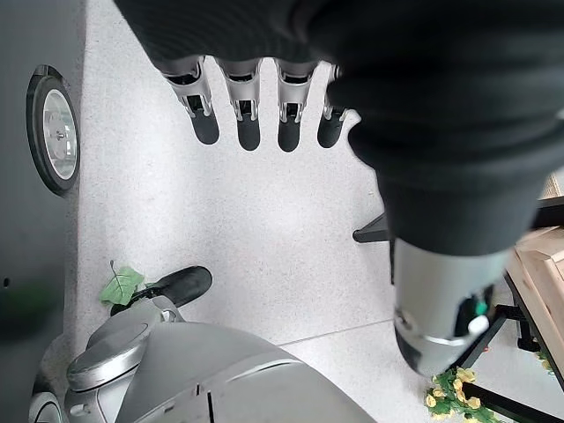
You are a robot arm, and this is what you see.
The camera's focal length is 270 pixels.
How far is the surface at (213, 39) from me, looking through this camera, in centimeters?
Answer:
It's about 6.9 centimeters away.
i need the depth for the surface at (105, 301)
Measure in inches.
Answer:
Depth: 19.1 inches.
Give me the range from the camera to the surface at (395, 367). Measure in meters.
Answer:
0.680 meters or so.
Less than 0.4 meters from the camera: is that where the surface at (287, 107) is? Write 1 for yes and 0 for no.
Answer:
1
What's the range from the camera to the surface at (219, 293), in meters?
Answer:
It's about 0.575 meters away.
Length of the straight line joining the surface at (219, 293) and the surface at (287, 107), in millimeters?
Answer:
It's about 488 millimeters.
